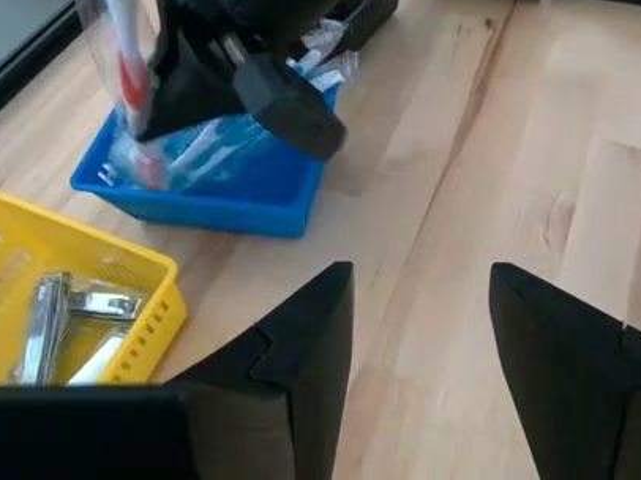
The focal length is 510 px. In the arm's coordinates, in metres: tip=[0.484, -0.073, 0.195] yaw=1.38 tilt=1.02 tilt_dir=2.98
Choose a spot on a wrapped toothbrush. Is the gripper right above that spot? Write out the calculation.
Wrapped toothbrush: at (123, 29)
Going straight down, the gripper lands at: (416, 472)
Error right in the picture ≈ -0.130 m
Error up in the picture ≈ 0.155 m
Picture right, in the arm's axes = (cos(yaw), sin(yaw)) = (cos(1.38), sin(1.38)) = (0.190, 0.982)
Picture up, in the arm's axes = (-sin(yaw), cos(yaw)) = (-0.982, 0.190)
Move = error right × picture right + error up × picture up = -0.130 × (0.190, 0.982) + 0.155 × (-0.982, 0.190) = (-0.177, -0.098) m
Goal = tip + move = (0.484, -0.073) + (-0.177, -0.098) = (0.307, -0.171) m
Distance to move = √((-0.177)² + (-0.098)²) = 0.202 m
Lined up (within 0.02 m)? 0.202 ≥ 0.02, so no
